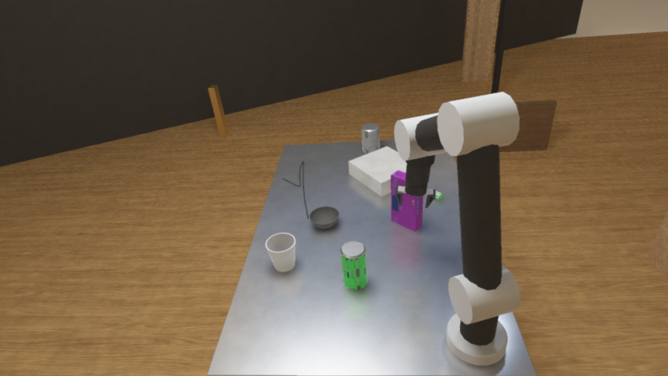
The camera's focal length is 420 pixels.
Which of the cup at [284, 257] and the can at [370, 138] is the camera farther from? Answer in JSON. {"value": "can"}
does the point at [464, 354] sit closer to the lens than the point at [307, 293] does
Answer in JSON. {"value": true}
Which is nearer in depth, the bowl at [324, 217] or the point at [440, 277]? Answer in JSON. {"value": "point at [440, 277]"}
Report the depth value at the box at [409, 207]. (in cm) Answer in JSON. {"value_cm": 128.4}
